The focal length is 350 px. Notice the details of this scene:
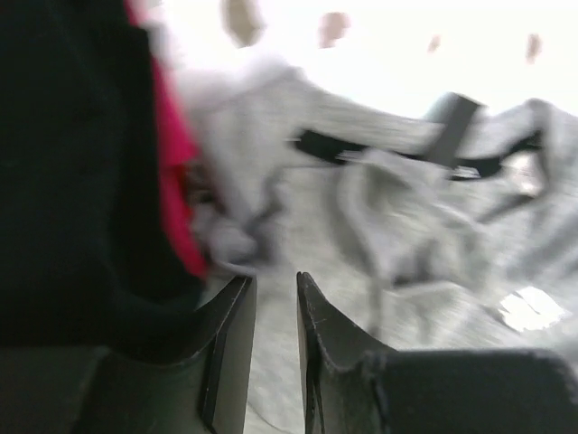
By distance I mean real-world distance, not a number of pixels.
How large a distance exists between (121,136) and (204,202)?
0.118 feet

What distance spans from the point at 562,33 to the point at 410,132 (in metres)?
0.12

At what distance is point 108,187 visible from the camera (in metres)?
0.12

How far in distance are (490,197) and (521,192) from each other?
18 millimetres

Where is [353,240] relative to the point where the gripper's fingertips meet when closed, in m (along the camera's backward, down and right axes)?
(-0.001, -0.016, 0.033)

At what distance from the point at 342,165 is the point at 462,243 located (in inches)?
2.68

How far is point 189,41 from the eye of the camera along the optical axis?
130 millimetres

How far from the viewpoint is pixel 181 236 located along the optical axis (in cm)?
12.8

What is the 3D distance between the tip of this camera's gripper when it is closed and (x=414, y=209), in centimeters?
6.7

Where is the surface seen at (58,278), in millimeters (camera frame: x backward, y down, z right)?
(-110, 18, -74)

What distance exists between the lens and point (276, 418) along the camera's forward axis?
0.17 metres

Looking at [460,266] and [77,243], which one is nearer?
[77,243]

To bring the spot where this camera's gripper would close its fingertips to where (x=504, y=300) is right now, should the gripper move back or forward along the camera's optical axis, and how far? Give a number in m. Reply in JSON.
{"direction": "forward", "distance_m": 0.025}

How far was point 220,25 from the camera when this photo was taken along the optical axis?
0.13 metres

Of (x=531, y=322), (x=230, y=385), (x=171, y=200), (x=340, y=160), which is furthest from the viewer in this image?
(x=531, y=322)

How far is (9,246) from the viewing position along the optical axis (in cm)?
10.6

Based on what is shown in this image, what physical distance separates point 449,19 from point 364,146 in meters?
0.08

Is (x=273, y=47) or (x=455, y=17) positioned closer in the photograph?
(x=273, y=47)

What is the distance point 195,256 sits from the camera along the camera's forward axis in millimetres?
132

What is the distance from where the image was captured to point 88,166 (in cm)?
11.5

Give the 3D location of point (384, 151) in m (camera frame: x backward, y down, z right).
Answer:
(-0.149, -0.029, 0.038)

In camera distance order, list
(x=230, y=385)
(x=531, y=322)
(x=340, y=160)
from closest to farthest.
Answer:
(x=230, y=385) → (x=340, y=160) → (x=531, y=322)

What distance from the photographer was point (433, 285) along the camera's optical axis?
0.16 meters

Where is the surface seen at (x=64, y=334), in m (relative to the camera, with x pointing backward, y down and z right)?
(-0.110, 0.036, -0.073)

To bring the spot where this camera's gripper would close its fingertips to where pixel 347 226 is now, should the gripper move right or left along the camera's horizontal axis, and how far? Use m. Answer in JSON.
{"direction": "right", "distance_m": 0.030}

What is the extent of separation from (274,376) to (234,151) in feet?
0.33

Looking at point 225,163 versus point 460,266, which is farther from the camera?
point 460,266
